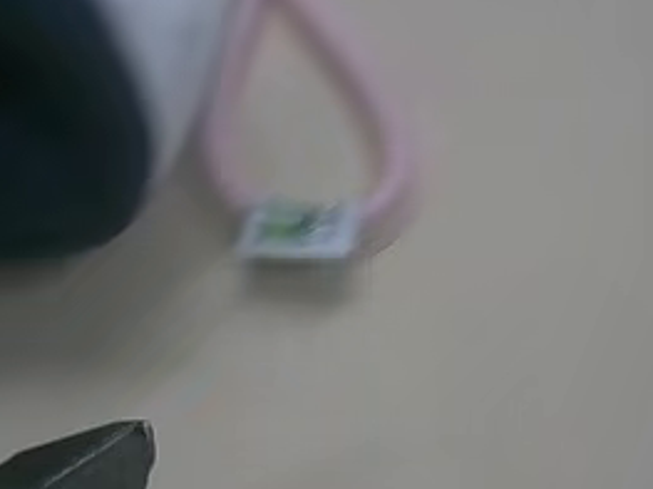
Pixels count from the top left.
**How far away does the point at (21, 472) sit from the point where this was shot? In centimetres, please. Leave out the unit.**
8.0

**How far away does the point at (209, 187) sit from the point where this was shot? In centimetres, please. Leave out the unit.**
21.8

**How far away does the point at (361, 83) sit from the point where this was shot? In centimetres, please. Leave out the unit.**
23.4

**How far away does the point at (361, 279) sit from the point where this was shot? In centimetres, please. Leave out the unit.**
20.2

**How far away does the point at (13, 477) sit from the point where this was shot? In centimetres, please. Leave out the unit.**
7.9

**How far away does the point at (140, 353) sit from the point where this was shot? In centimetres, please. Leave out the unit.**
19.2

